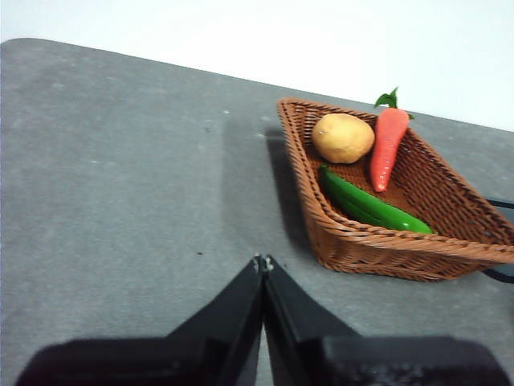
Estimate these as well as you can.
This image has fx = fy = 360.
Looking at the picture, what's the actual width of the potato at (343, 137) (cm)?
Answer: Probably around 8.0 cm.
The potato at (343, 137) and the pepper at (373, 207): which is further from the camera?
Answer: The potato, I'd say.
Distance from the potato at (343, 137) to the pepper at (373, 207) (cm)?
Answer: Around 12.4 cm.
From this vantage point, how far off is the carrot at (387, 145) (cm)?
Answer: Roughly 46.5 cm.
